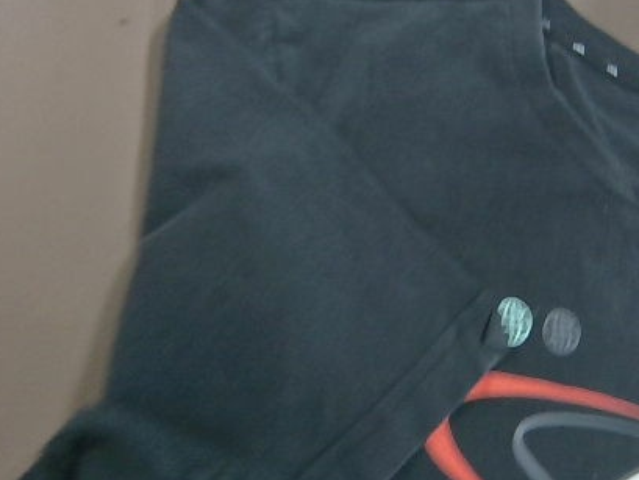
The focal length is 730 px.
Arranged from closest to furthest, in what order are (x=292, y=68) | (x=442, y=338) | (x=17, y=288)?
(x=17, y=288) → (x=442, y=338) → (x=292, y=68)

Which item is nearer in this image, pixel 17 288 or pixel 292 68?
pixel 17 288

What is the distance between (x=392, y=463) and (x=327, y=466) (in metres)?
0.024

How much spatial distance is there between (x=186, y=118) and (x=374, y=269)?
93 millimetres

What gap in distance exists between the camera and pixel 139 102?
292 mm

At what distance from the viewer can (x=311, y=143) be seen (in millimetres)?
296

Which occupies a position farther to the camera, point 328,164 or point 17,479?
point 328,164

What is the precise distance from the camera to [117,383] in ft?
0.826

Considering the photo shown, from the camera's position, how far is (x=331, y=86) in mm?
309

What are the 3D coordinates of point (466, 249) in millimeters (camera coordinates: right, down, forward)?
(62, 4, 303)

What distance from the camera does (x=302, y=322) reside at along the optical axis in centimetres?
27.3

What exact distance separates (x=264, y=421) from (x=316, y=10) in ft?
0.576

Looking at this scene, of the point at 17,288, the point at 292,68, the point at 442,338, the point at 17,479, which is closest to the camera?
the point at 17,479

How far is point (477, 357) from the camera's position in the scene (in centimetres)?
28.7

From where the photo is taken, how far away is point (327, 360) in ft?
0.888

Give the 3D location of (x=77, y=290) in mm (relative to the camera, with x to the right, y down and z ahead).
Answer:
(-83, 17, 261)

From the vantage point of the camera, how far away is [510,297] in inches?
11.77

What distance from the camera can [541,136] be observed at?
0.325 meters

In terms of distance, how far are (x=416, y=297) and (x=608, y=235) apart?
0.327 ft

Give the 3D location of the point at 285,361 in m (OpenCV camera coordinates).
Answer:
(-0.012, 0.044, 0.267)

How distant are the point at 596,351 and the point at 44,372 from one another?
21.3 cm

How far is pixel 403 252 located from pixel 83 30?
154 millimetres

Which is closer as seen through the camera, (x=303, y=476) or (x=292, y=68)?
(x=303, y=476)
